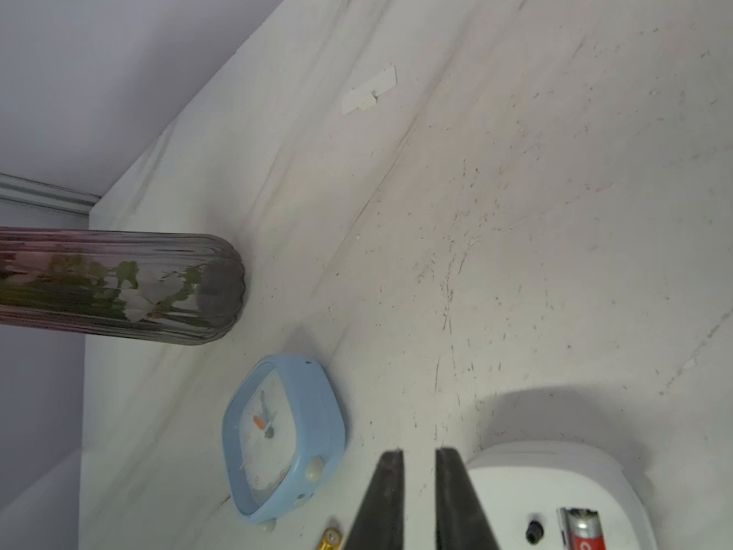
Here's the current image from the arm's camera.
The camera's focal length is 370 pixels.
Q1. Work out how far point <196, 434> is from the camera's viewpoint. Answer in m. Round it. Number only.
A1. 0.41

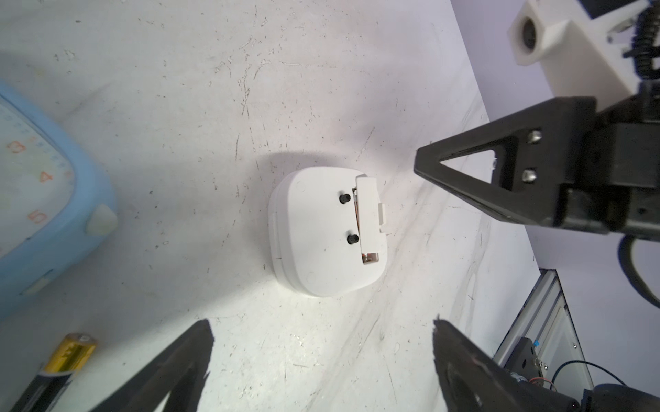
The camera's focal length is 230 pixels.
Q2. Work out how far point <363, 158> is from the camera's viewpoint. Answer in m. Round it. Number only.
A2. 0.25

